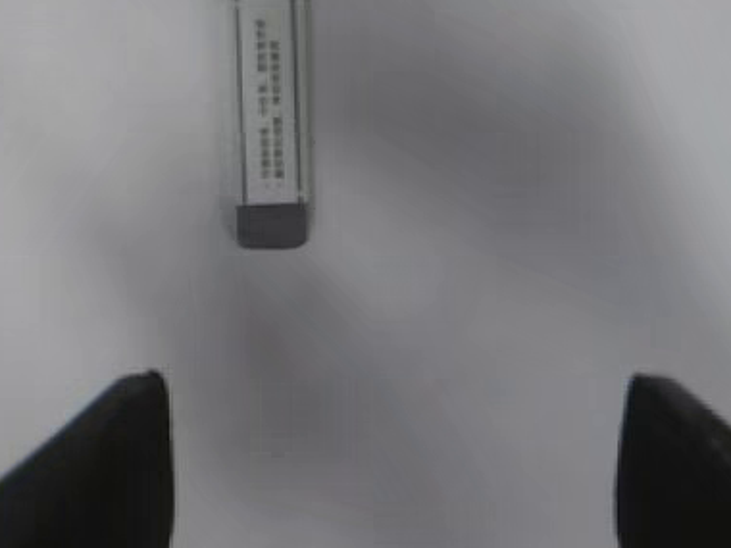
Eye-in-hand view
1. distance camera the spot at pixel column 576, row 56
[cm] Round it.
21
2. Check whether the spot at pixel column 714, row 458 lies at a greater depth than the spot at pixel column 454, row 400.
No.
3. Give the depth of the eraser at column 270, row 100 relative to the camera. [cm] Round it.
20
